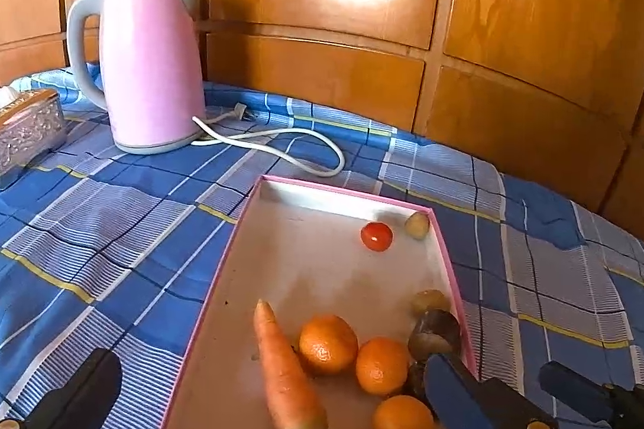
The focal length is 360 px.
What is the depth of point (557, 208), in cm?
42.2
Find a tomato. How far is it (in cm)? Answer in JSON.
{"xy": [375, 233], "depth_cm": 33.0}
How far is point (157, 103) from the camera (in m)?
0.437
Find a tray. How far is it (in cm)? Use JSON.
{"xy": [296, 252], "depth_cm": 32.9}
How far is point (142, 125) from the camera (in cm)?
44.9
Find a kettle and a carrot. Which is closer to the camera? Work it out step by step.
Kettle: at (151, 73), depth ≈ 41.1 cm
Carrot: at (299, 417), depth ≈ 18.2 cm
Comparison: 18.2 < 41.1
Closer to the camera: carrot
